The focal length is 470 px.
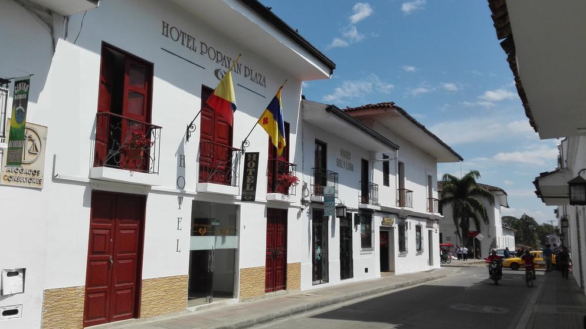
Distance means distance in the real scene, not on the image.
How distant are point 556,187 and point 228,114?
9.43 m

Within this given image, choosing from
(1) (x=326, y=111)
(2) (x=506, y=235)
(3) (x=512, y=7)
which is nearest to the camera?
(3) (x=512, y=7)

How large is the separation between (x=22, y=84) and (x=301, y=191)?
9655 millimetres

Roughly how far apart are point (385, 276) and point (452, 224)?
31.8 metres

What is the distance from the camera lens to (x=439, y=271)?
26.2 metres

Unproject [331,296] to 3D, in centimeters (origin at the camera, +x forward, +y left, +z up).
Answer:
(1384, -115, -392)

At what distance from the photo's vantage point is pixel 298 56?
1390 centimetres

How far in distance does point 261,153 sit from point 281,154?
1199mm

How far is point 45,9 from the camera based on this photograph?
7683 mm

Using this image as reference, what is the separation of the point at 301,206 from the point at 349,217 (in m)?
4.10

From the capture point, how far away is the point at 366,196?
20.4 metres

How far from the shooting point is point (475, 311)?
12.2 metres

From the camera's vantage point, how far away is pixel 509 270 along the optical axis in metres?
31.2

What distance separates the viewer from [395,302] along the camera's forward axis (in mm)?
13605

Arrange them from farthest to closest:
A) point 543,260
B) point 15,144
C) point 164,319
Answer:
point 543,260, point 164,319, point 15,144

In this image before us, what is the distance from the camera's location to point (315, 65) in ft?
48.4

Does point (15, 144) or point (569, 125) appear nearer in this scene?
point (15, 144)

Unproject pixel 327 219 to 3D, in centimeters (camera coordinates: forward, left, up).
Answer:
(1690, -126, -197)

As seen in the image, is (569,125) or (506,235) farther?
(506,235)

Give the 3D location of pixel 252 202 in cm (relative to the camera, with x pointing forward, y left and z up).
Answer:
(1275, 111, -104)

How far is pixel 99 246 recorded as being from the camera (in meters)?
8.61

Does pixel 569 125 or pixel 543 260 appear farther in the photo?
pixel 543 260

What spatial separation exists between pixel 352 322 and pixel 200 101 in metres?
6.14
